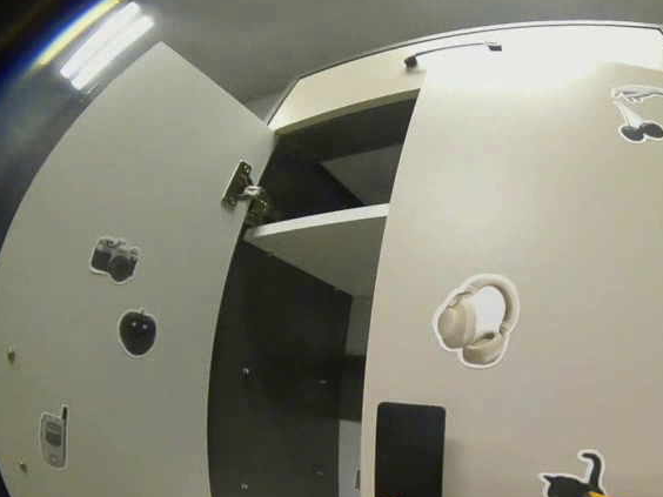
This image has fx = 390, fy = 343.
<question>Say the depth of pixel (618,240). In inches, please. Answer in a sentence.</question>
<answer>It's about 6.9 inches away.</answer>
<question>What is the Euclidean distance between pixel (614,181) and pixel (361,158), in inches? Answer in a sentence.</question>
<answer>I get 14.4 inches.</answer>
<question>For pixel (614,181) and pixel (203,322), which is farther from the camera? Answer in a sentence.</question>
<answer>Pixel (203,322) lies farther out.</answer>
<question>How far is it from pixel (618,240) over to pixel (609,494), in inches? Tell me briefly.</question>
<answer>Best guess: 6.7 inches.</answer>
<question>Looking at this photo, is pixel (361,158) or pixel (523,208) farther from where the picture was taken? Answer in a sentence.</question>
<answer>Pixel (361,158) is the more distant one.</answer>
